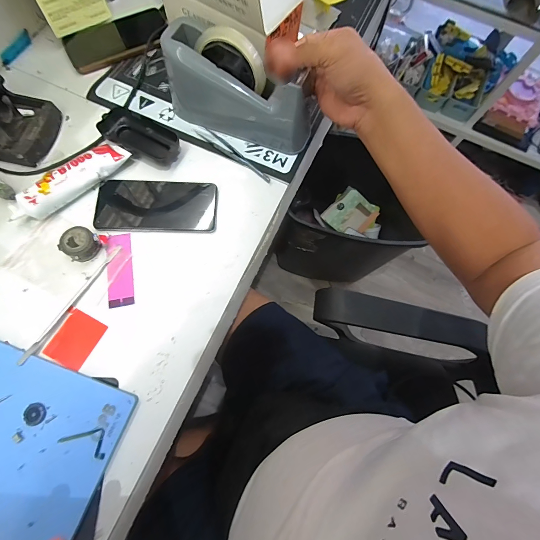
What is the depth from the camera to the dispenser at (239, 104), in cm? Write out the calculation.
Edge pixels: (160, 42), (309, 138)
True span across the view ≈ 23.6 cm
Span in pixels = √((309 − 160)² + (138 − 42)²) = 177 px
Focal length ≈ 300 px
Depth = focal length × true span ÷ span in pixels = 300 × 23.6 ÷ 177 = 40.0 cm
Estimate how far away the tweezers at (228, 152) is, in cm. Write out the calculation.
Edge pixels: (198, 129), (269, 183)
True span across the view ≈ 12.7 cm
Span in pixels = √((269 − 198)² + (183 − 129)²) = 89 px
Depth = focal length × true span ÷ span in pixels = 300 × 12.7 ÷ 89 = 42.8 cm
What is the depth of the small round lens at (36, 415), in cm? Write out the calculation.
Edge pixels: (34, 402), (34, 426)
True span across the view ≈ 2.5 cm
Span in pixels = 426 − 402 = 24 px
Depth = focal length × true span ÷ span in pixels = 300 × 2.5 ÷ 24 = 31.2 cm
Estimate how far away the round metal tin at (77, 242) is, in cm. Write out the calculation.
Edge pixels: (64, 232), (95, 256)
True span across the view ≈ 4.9 cm
Span in pixels = √((95 − 64)² + (256 − 232)²) = 39 px
Depth = focal length × true span ÷ span in pixels = 300 × 4.9 ÷ 39 = 37.7 cm
